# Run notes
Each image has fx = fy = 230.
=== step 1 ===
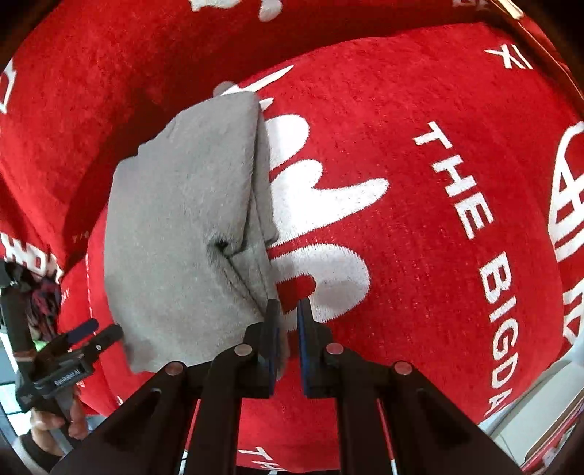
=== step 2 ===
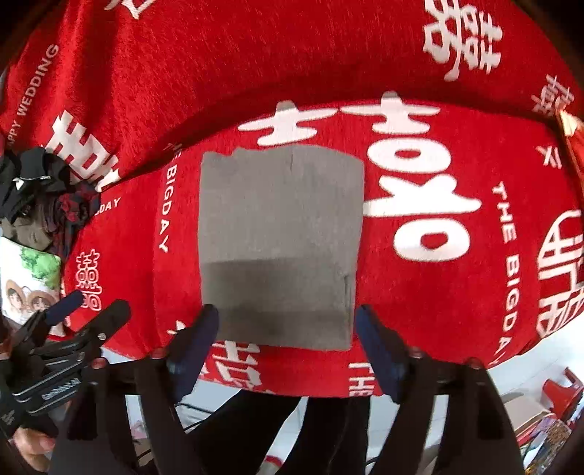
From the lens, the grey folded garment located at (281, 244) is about 30.8 centimetres away.
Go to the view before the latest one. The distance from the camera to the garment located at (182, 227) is 16.4 centimetres.
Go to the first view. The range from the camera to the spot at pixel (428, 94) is 14.3 centimetres.
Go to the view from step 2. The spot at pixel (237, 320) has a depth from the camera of 30.7 centimetres.
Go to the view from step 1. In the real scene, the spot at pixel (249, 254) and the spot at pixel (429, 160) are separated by 15.3 centimetres, point to point.
